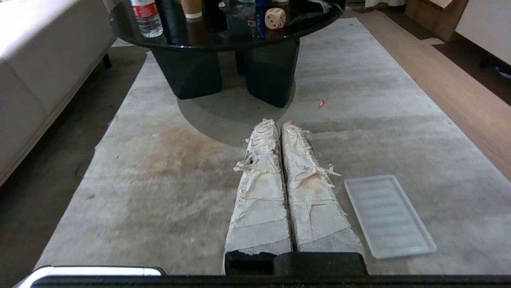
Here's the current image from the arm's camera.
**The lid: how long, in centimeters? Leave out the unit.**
27.1

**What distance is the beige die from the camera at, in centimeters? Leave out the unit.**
76.6

